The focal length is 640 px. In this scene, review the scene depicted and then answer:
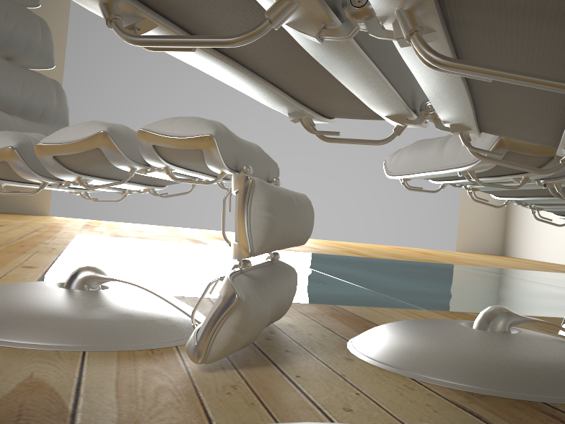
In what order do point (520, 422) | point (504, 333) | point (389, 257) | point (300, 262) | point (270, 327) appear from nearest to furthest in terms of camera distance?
point (520, 422) < point (504, 333) < point (270, 327) < point (300, 262) < point (389, 257)

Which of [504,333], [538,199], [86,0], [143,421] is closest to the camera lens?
[86,0]

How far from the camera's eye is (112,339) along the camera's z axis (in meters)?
1.06

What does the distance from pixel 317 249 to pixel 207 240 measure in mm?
843

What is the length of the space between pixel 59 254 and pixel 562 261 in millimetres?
5698

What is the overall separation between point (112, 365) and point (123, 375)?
0.05 m

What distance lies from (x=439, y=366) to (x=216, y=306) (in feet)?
1.25

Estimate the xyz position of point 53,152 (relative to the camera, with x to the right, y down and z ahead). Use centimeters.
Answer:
(-35, -9, 100)

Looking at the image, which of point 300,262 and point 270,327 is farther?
point 300,262

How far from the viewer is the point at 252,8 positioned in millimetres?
335

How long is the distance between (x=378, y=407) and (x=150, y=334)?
1.43ft

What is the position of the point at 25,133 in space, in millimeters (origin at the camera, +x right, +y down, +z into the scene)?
(-434, -132, 1092)

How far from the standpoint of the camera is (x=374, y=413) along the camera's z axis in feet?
2.73

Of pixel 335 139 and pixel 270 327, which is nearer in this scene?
pixel 335 139

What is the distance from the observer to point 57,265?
85.7 inches

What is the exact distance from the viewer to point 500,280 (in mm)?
3441

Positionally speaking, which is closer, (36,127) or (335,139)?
(335,139)

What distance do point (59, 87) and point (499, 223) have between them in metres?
7.00

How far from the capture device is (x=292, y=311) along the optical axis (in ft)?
5.43

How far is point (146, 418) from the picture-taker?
736mm

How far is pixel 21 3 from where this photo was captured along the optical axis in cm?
157

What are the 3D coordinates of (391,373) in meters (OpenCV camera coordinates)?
(0.18, 0.27, 1.06)

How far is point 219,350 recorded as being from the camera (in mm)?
958
